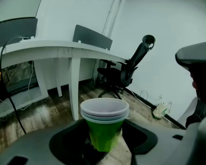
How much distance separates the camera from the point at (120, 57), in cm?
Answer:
57.8cm
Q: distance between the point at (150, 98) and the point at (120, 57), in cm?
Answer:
126.1cm
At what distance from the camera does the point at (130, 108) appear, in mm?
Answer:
1048mm
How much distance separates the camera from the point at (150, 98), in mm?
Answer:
1196mm
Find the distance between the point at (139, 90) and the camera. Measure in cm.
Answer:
133.7cm
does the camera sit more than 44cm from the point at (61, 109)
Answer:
yes
